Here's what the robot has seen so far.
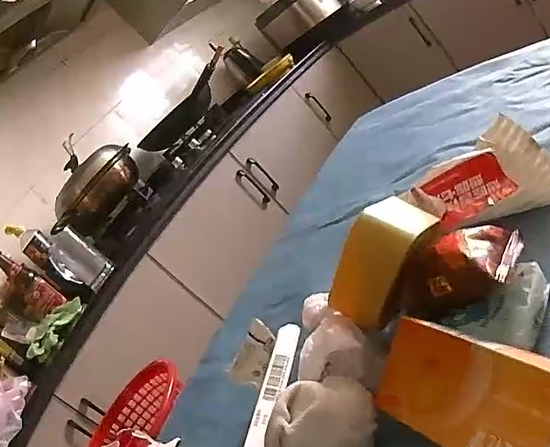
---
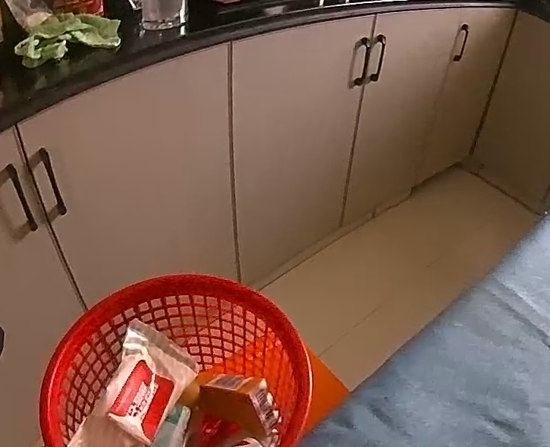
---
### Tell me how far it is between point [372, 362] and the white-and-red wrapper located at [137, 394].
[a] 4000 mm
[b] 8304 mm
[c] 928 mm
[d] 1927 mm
[c]

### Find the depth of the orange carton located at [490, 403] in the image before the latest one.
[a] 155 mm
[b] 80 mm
[a]

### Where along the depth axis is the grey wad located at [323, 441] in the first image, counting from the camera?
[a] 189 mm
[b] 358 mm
[a]

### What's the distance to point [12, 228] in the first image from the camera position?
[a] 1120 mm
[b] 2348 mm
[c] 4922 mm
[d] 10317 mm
[a]

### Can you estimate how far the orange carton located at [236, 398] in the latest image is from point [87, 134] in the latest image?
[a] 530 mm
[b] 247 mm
[a]

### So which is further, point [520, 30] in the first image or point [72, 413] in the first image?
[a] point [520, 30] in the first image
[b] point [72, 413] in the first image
[a]

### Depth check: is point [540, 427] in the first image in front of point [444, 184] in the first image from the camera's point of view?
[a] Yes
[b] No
[a]

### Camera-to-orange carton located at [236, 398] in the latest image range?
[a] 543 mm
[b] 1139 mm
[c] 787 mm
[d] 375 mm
[d]

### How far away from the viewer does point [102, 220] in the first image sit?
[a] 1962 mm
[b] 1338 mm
[b]

